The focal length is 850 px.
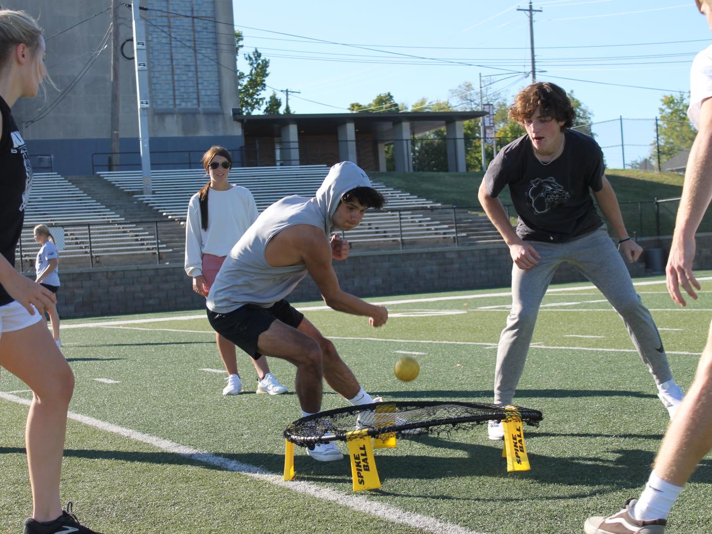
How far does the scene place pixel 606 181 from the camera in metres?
5.46

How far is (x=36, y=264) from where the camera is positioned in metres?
12.3

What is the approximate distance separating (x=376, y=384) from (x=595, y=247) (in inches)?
118

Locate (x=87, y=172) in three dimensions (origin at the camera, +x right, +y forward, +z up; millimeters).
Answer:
(-13544, 42588, 4757)

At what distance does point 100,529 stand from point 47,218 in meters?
25.7

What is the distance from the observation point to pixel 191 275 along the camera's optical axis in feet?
24.2

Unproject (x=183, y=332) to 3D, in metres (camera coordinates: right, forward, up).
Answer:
(-2.94, 14.39, -1.11)

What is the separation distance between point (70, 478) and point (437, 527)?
2.22 metres

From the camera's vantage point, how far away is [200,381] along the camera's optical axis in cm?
812

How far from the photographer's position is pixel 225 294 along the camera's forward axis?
196 inches

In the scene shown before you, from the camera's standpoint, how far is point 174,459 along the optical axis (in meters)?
4.91

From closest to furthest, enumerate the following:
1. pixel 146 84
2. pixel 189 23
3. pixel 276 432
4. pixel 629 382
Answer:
pixel 276 432, pixel 629 382, pixel 146 84, pixel 189 23

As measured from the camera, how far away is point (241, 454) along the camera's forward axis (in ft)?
16.2

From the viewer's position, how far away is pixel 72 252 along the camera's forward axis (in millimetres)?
24330

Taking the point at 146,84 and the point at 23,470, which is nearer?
the point at 23,470

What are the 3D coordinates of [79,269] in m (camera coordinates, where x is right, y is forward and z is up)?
(-7.48, 22.83, -0.06)

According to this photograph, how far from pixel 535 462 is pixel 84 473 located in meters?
2.45

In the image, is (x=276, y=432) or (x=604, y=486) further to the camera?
(x=276, y=432)

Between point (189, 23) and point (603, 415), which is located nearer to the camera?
point (603, 415)

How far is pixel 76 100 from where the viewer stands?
1681 inches

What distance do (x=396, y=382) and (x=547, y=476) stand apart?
3.61 metres

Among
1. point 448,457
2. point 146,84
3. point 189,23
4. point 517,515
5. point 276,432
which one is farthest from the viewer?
point 189,23

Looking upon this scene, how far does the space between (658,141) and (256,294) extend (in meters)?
45.2
